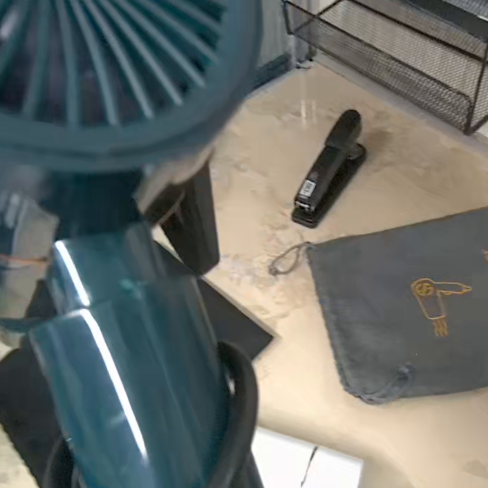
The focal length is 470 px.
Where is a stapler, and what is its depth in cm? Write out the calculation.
Location: (343, 154)
Edges: (300, 224), (361, 122)
Size in the image = √((361 − 300)² + (224 − 122)²) = 119 px
Actual size ≈ 15.4 cm
Distance from the camera = focal length × actual size ÷ size in the image = 470 × 15.4 ÷ 119 = 60.8 cm
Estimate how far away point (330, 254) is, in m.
0.556
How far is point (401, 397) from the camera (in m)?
0.455
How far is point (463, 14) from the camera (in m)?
0.586
